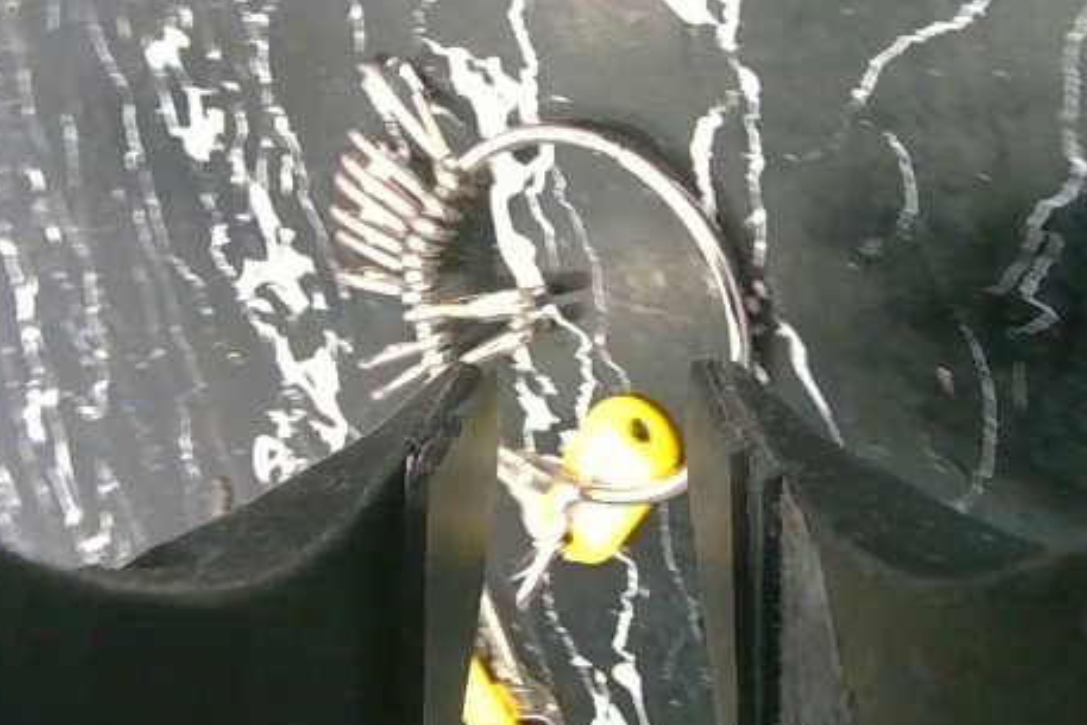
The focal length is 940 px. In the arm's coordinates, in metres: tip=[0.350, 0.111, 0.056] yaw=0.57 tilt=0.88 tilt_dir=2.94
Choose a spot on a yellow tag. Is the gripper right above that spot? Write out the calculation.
Yellow tag: pixel (624, 448)
Going straight down, the gripper lands at: (712, 292)
Offset right in the picture ≈ -0.018 m
Offset up in the picture ≈ -0.039 m
Picture right, in the arm's axes = (cos(yaw), sin(yaw)) = (cos(0.57), sin(0.57)) = (0.842, 0.540)
Picture up, in the arm's axes = (-sin(yaw), cos(yaw)) = (-0.540, 0.842)
Move = offset right × picture right + offset up × picture up = -0.018 × (0.842, 0.540) + (-0.039) × (-0.540, 0.842) = (0.006, -0.043) m
Target = tip + move = (0.350, 0.111) + (0.006, -0.043) = (0.356, 0.068) m
Length of the move = √(0.006² + (-0.043)²) = 0.043 m
Lined up (within 0.02 m)? 0.043 ≥ 0.02, so no
